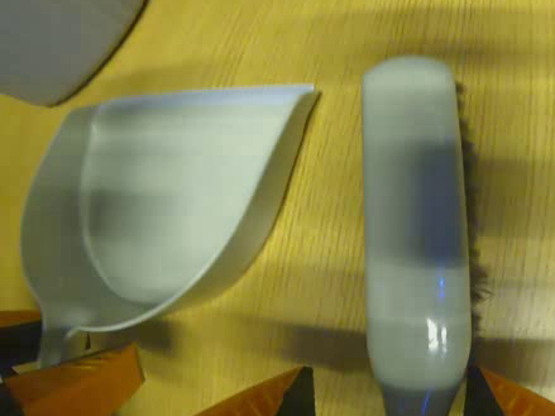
**Question:** Tell me the distance between the spot at 417,37 and the spot at 87,30. Use millimetres. No need to be exact.
**Answer:** 244mm

**Question:** Quick sanity check: the spot at 417,37 more than 88mm out from the camera? Reply YES or NO.
**Answer:** YES

**Question:** What distance separates the spot at 67,90 from the camera in millimetres? No need to be exact.
**Answer:** 288mm

**Question:** Between the spot at 532,171 and the spot at 87,30, how much farther out is the latter in millimetres? No need to be exact.
**Answer:** 122mm

